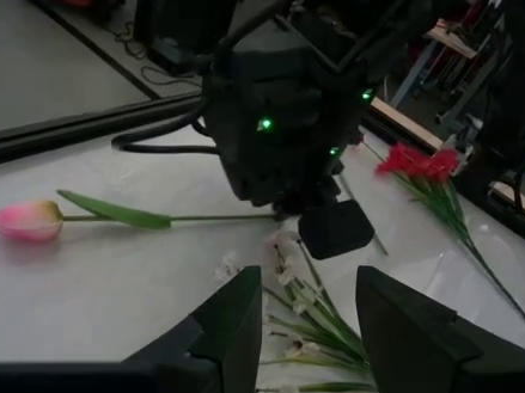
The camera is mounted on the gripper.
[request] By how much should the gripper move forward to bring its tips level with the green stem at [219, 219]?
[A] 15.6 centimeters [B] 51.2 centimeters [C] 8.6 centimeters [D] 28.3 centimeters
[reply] [D] 28.3 centimeters
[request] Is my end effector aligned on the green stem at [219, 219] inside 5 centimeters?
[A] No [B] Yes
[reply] [A] No
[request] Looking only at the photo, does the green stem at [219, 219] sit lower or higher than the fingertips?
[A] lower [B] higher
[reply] [B] higher
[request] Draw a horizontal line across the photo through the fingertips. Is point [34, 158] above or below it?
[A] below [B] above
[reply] [B] above
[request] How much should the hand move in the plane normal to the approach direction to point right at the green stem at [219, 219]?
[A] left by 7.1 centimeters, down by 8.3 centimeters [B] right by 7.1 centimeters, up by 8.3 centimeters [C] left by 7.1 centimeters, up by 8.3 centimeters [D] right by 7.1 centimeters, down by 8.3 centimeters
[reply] [A] left by 7.1 centimeters, down by 8.3 centimeters
